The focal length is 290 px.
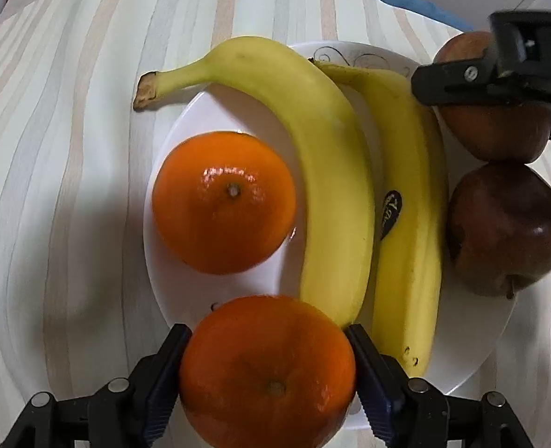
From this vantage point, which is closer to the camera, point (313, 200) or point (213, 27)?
point (313, 200)

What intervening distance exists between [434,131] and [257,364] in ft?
0.388

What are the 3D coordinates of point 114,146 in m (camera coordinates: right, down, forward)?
(-0.076, -0.039, 0.119)

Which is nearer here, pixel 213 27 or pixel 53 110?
pixel 53 110

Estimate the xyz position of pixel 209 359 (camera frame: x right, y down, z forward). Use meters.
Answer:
(-0.019, 0.038, 0.073)

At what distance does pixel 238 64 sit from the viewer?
11.8cm

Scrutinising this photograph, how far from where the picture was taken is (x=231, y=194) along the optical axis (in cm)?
10.1

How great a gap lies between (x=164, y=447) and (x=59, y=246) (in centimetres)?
10.6

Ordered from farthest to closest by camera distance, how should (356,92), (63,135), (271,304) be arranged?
(356,92), (63,135), (271,304)

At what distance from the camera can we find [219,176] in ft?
0.335

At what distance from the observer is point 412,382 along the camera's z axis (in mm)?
68

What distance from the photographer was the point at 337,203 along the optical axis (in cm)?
11.2

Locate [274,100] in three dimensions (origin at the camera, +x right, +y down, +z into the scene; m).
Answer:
(0.000, -0.055, 0.119)

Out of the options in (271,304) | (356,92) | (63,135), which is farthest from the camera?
(356,92)

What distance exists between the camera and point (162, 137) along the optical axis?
0.424 ft

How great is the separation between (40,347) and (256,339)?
0.333 ft

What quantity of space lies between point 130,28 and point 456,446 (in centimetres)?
34.4

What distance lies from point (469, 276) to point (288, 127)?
0.100 metres

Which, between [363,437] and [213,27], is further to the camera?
[213,27]

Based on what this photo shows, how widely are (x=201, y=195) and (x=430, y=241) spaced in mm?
91

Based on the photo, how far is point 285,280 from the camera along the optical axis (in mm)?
123

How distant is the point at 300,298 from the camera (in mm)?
114

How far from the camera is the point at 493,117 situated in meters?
0.082
